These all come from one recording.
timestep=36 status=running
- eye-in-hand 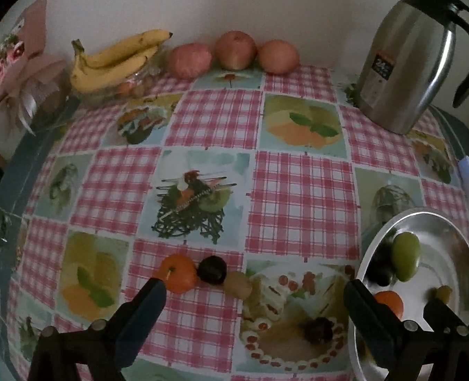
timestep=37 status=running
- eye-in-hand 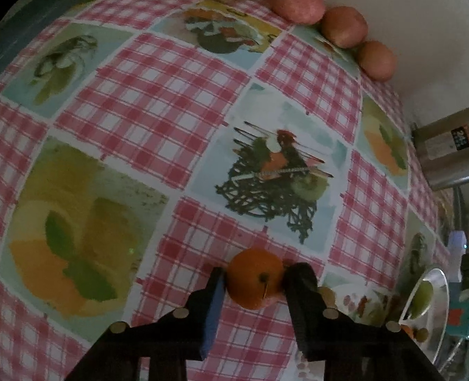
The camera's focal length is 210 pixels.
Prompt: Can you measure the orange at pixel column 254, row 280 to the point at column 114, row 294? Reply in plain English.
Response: A string stretched from the orange at pixel column 254, row 280 to the point at column 114, row 294 would measure 8.7 centimetres.

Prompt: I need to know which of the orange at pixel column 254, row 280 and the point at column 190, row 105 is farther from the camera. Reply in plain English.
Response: Between the orange at pixel column 254, row 280 and the point at column 190, row 105, the one lying at greater depth is the point at column 190, row 105.

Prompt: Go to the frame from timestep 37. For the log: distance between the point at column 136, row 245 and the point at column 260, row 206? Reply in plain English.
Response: The distance separating the point at column 136, row 245 and the point at column 260, row 206 is roughly 8.7 centimetres.

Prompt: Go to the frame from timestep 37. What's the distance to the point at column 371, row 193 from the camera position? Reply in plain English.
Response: From the lens, the point at column 371, row 193 is about 19.1 centimetres away.

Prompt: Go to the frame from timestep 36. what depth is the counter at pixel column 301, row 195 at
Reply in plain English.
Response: The camera's distance to the counter at pixel column 301, row 195 comes out to 22.6 centimetres.

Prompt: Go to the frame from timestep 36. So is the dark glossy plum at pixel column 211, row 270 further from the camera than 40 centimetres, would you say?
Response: no

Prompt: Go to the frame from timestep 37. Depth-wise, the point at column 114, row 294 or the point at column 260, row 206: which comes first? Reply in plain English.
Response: Depth-wise, of the point at column 114, row 294 and the point at column 260, row 206, the nearer is the point at column 114, row 294.

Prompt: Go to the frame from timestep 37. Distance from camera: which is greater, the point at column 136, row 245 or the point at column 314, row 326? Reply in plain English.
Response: Between the point at column 136, row 245 and the point at column 314, row 326, the object deeper in the scene is the point at column 136, row 245.

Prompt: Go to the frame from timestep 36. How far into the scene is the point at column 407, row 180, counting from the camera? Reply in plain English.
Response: In camera coordinates, the point at column 407, row 180 has a depth of 22.5 centimetres.

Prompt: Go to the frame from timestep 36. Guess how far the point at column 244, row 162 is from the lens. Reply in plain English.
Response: The point at column 244, row 162 has a depth from the camera of 25.1 centimetres.

